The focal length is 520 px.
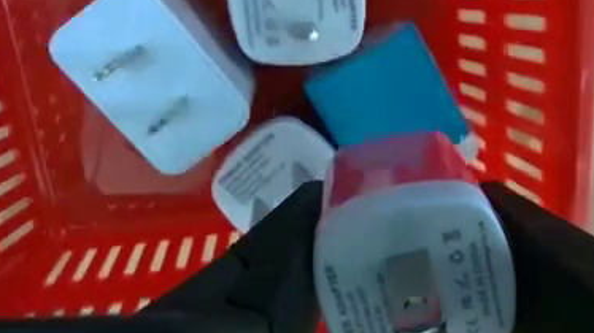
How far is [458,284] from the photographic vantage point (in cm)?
7.6

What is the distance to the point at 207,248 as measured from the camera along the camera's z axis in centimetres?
15.6

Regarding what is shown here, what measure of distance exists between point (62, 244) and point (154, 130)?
6.9 cm

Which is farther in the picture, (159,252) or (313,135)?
(159,252)

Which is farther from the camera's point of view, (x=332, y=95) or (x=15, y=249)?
(x=15, y=249)

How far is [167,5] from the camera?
0.340 ft

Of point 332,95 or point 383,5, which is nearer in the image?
point 332,95

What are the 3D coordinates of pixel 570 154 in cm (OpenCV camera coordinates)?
(6.2, -0.3, 11.0)

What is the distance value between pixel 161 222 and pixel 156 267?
0.052ft

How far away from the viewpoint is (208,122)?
11.3 centimetres

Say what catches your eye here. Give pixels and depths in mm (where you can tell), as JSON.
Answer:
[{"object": "pink-and-white adapter", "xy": [402, 260], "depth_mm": 76}, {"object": "red basket", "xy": [553, 46]}]

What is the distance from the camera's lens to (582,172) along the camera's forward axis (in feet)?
0.36

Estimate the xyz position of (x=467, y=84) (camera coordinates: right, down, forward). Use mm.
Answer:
(48, -23, 141)

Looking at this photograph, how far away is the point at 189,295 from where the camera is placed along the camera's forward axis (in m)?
0.07

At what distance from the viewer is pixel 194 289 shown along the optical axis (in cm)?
6.7

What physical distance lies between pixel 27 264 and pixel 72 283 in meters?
0.01

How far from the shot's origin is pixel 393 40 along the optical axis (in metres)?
0.11
